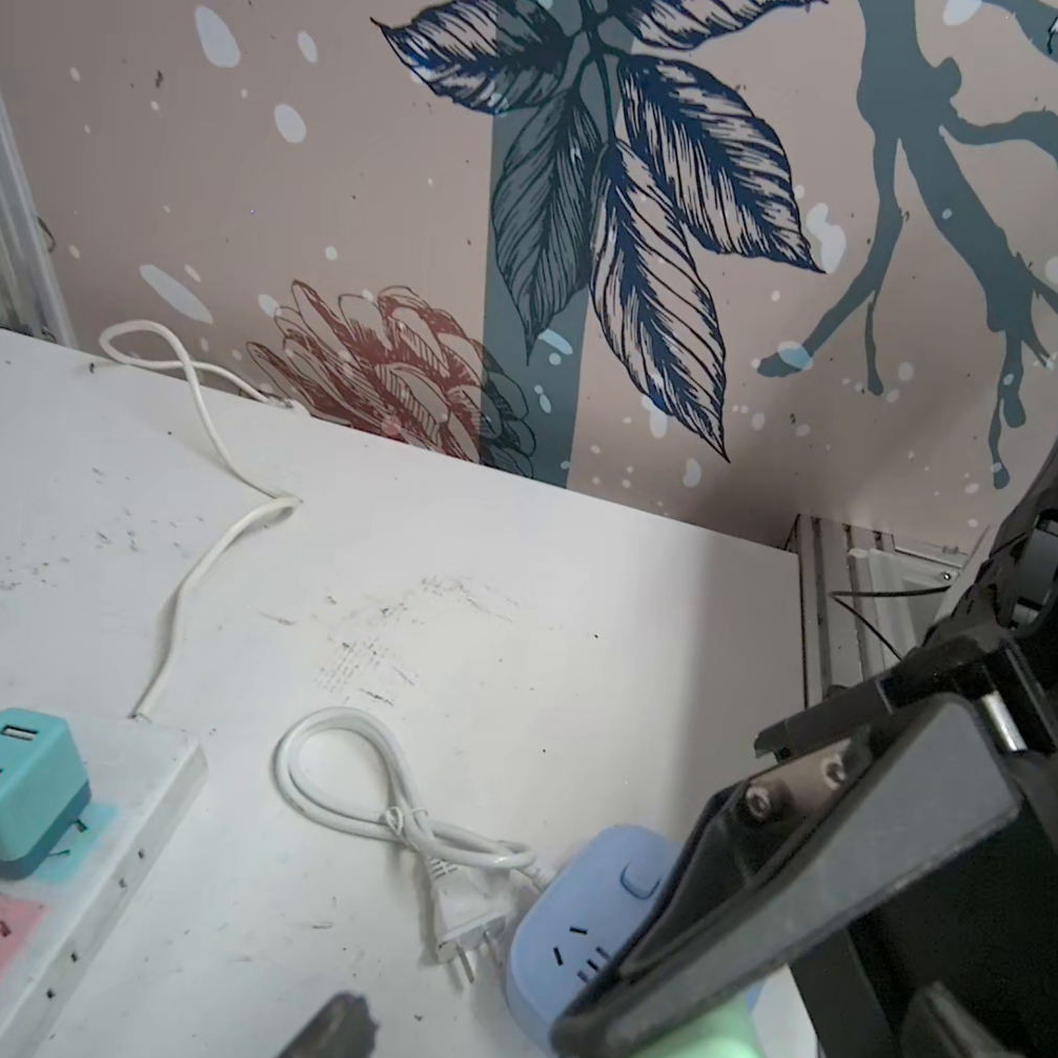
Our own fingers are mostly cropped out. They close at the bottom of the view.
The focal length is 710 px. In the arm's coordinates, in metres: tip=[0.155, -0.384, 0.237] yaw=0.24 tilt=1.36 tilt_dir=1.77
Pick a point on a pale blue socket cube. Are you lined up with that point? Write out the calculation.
Pale blue socket cube: at (589, 929)
Spot straight below the gripper: (628, 1025)
Gap right in the picture: about 0.019 m (as if seen from straight overhead; perspective puts the point's pixel left of the landing spot)
Gap up in the picture: about 0.118 m
Picture right, in the arm's axes = (cos(yaw), sin(yaw)) = (cos(0.24), sin(0.24)) = (0.971, 0.238)
Picture up, in the arm's axes = (-sin(yaw), cos(yaw)) = (-0.238, 0.971)
Move = gap right * picture right + gap up * picture up = 0.019 * (0.971, 0.238) + 0.118 * (-0.238, 0.971) = (-0.010, 0.119) m
New position = tip + move = (0.155, -0.384) + (-0.010, 0.119) = (0.145, -0.265) m
Distance to move = sqrt((-0.010)^2 + 0.119^2) = 0.119 m
Lined up (within 0.02 m)? 0.119 >= 0.02, so no
